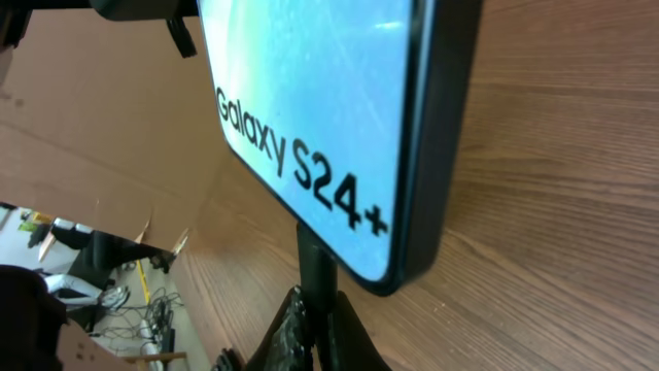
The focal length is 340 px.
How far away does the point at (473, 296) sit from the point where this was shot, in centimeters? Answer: Its depth is about 37.2 centimeters.
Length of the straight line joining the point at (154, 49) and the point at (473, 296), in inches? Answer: About 31.4 inches, straight-line.
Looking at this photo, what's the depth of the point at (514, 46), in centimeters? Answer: Approximately 46.2 centimeters.
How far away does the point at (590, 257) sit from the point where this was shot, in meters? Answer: Roughly 0.315 meters from the viewpoint.
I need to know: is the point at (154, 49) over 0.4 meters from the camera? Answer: yes
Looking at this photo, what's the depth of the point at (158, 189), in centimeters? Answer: 86.1 centimeters from the camera.
